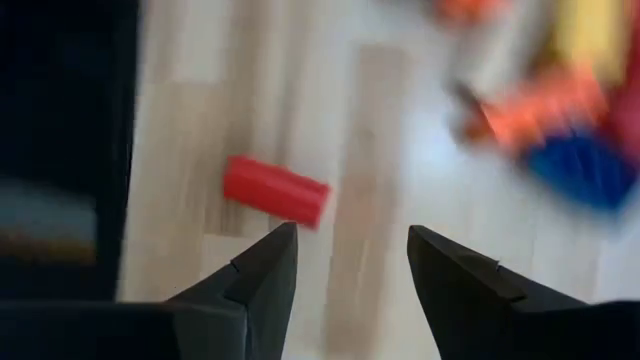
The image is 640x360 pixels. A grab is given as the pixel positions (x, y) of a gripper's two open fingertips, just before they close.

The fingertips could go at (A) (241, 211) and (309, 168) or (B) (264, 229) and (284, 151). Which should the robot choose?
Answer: B

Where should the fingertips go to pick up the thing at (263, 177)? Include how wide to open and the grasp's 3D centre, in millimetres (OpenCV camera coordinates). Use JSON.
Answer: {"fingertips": [[262, 228], [288, 151]], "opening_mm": 52, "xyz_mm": [-32, 5, 209]}

